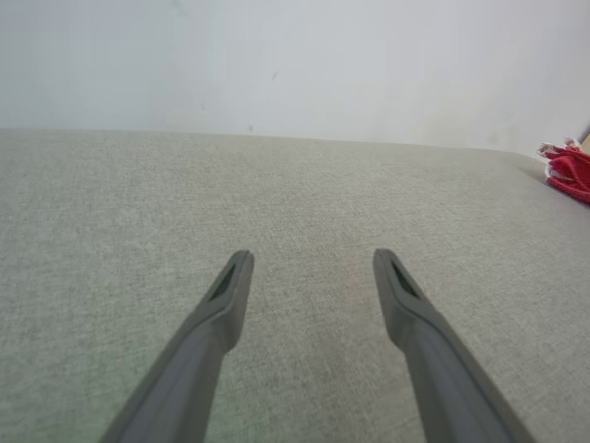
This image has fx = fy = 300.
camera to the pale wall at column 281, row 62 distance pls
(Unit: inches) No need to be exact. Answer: Depth: 20 in.
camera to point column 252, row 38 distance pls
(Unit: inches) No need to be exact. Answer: Depth: 19 in.
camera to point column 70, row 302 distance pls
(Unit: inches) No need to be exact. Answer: Depth: 4 in.
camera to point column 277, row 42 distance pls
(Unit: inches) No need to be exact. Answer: Depth: 19 in.
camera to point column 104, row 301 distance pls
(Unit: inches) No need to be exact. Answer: Depth: 5 in.
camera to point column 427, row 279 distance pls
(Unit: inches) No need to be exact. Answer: Depth: 7 in.
